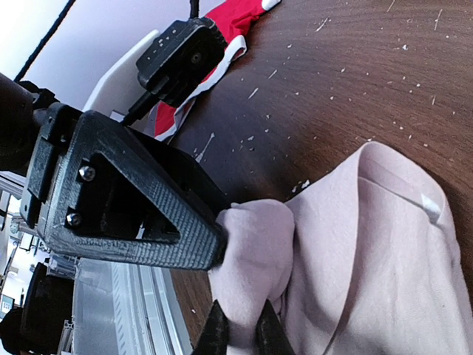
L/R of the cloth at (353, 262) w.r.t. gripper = Right.
